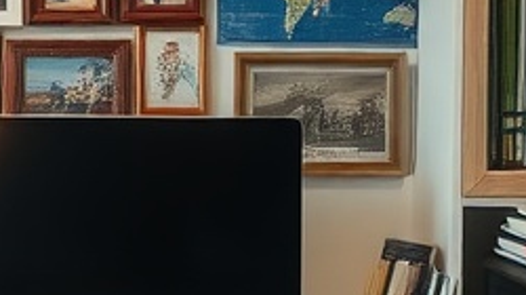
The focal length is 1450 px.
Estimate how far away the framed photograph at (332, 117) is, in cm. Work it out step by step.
Opposite edges: (236, 111), (411, 111)
Real size: about 31.2 cm
Size in the image = 411 - 236 = 175 px
Distance from the camera = focal length * real size / size in the image = 1450 * 31.2 / 175 = 258.5 cm
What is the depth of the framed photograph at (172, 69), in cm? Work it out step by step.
Opposite edges: (172, 27), (172, 115)
Real size: about 15.7 cm
Size in the image = 115 - 27 = 88 px
Distance from the camera = focal length * real size / size in the image = 1450 * 15.7 / 88 = 258.7 cm
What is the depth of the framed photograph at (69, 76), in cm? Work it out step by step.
Opposite edges: (2, 76), (136, 76)
Real size: about 24.0 cm
Size in the image = 136 - 2 = 134 px
Distance from the camera = focal length * real size / size in the image = 1450 * 24.0 / 134 = 259.7 cm
